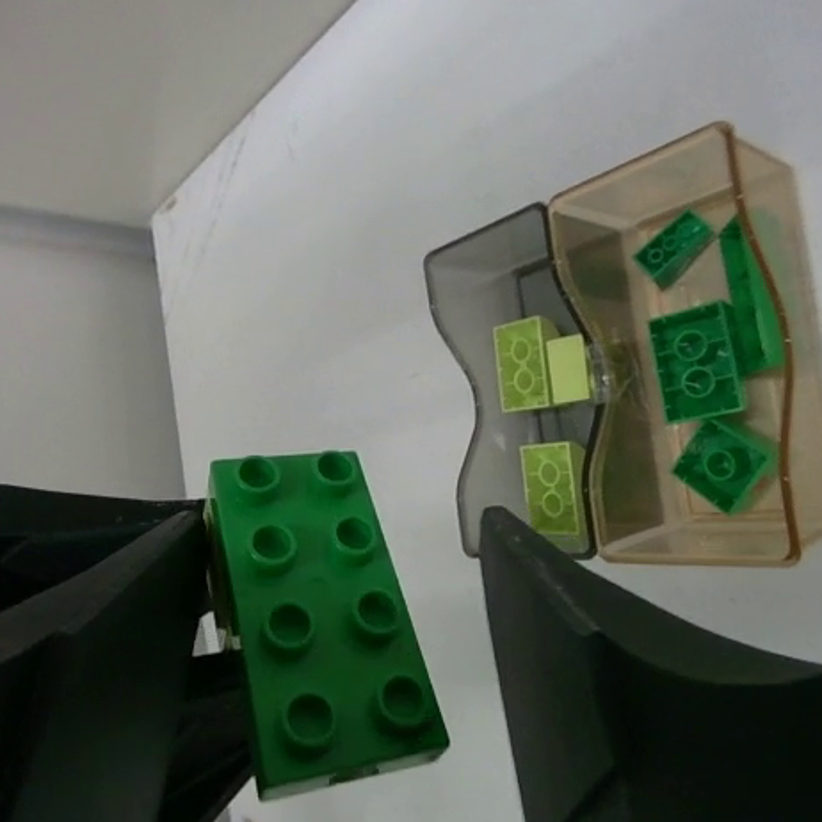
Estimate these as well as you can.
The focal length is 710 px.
How about the green lego at pixel (x=342, y=698), does it exceed 0.6 in across? True or false?
True.
